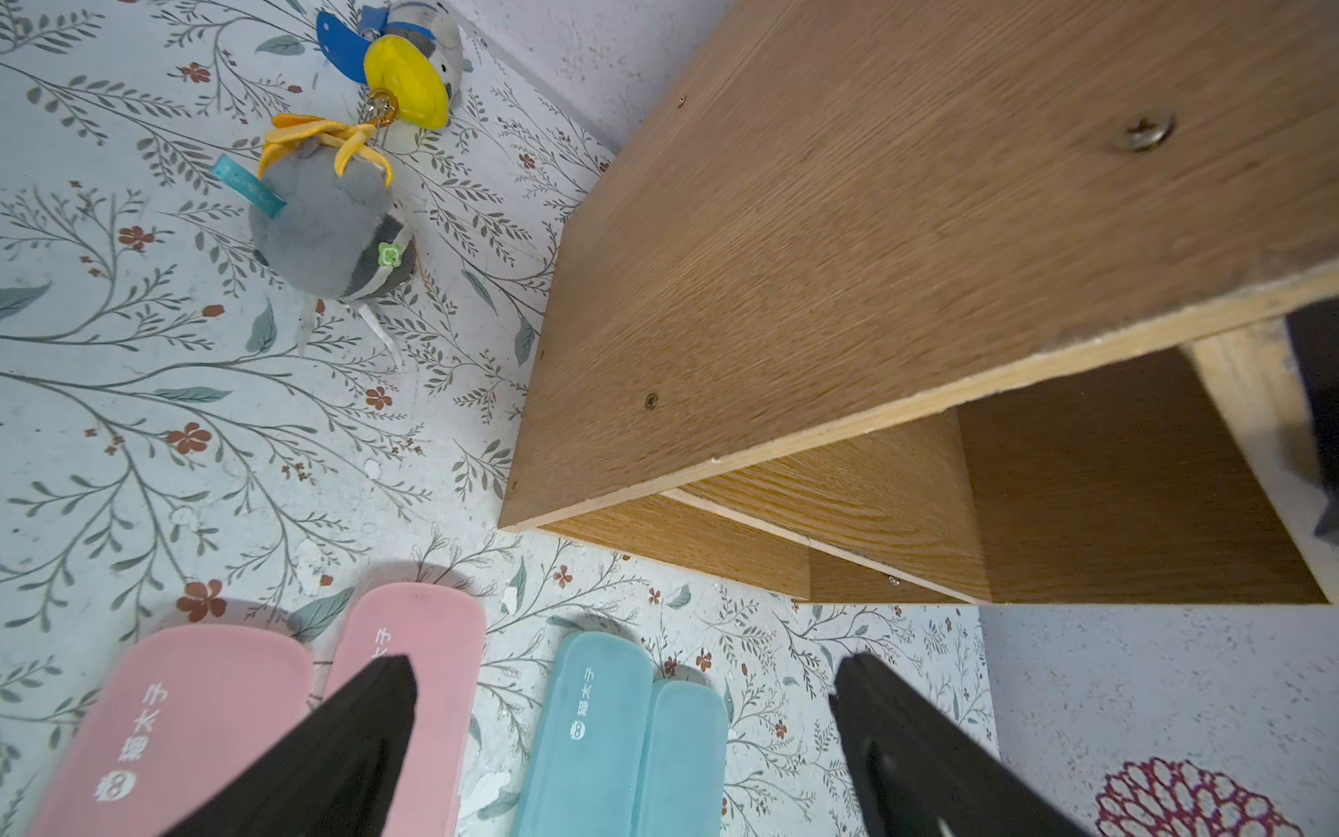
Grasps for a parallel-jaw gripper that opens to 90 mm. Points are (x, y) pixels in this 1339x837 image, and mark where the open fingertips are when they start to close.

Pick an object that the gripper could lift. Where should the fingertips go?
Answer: [[243, 137], [416, 212]]

